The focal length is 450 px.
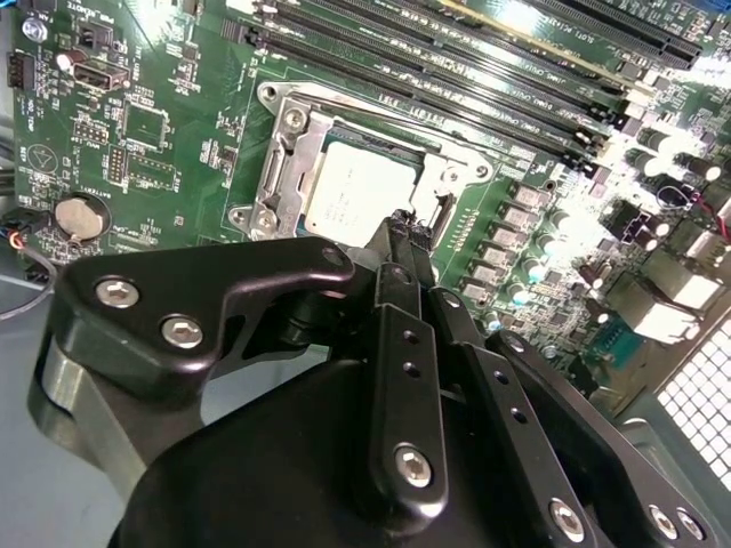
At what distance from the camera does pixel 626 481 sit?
0.270ft

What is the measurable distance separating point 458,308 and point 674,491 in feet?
0.193

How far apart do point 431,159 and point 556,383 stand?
0.355ft

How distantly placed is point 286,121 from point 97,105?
0.076 metres

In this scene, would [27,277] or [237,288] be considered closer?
[237,288]

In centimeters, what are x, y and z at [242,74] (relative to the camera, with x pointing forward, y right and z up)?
(17.5, -4.7, 7.7)

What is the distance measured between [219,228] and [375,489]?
169 mm

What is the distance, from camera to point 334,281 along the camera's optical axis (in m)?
0.104

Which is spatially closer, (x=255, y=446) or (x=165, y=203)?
(x=255, y=446)

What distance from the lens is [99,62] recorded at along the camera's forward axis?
167 millimetres

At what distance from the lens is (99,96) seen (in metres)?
0.178

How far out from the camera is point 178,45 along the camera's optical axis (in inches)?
6.66

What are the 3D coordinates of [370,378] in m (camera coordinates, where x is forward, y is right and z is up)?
(0.082, 0.001, -0.019)

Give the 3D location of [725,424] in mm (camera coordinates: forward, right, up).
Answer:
(179, 145, -61)

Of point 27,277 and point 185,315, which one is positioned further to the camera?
point 27,277

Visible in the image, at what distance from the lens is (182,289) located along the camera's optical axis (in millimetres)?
79

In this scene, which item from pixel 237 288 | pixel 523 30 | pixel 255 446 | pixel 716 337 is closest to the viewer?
pixel 255 446

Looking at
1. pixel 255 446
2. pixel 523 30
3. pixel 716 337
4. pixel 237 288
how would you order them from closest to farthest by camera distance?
pixel 255 446 < pixel 237 288 < pixel 523 30 < pixel 716 337

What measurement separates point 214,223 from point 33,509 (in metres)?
0.122

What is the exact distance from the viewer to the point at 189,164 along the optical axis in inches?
7.56

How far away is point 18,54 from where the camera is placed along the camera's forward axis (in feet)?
0.550

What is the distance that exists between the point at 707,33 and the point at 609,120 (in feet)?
0.159

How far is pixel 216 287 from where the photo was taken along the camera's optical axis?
8.3cm
